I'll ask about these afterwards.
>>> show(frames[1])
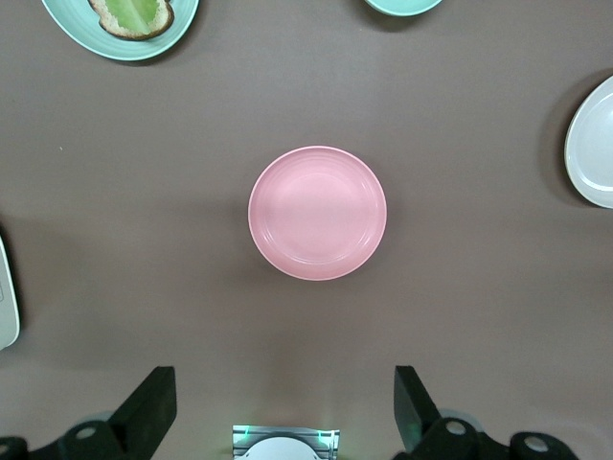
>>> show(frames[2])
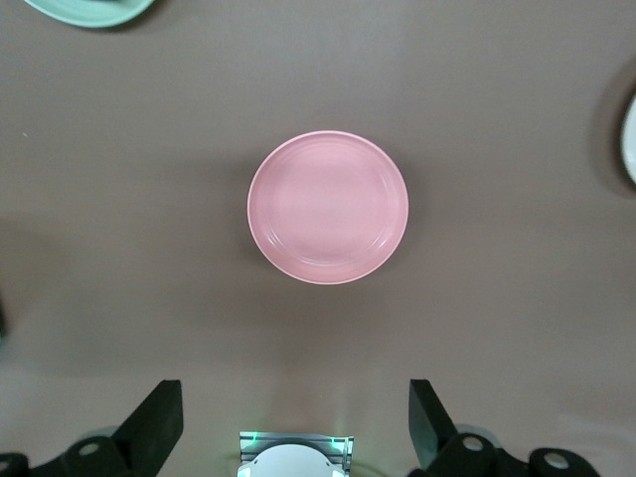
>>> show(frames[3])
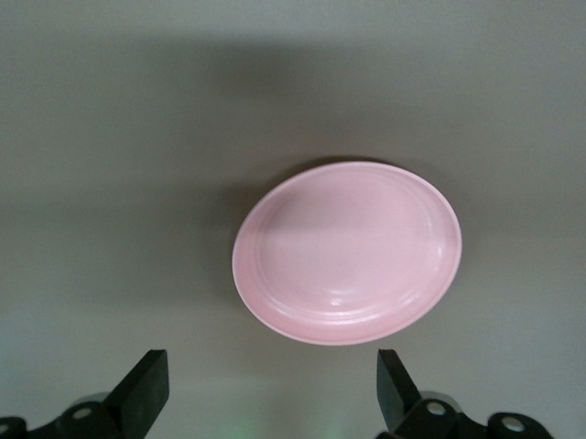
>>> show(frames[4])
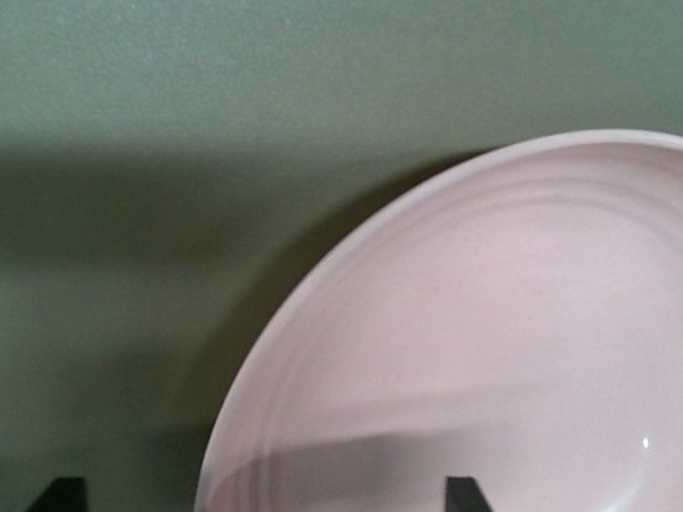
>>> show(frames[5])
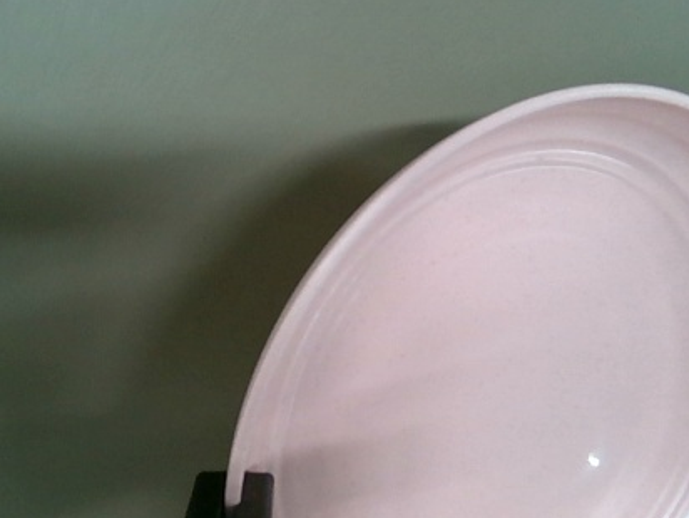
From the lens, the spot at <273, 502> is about 155 mm away.
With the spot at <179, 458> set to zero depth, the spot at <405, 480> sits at -38 mm.
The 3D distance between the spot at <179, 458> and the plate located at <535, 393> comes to 116 mm.
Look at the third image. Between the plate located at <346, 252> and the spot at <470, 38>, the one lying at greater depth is the plate located at <346, 252>.
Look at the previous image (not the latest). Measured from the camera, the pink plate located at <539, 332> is 179 mm away.
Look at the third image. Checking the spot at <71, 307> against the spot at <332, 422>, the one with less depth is the spot at <71, 307>.
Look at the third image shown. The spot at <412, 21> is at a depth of 232 mm.
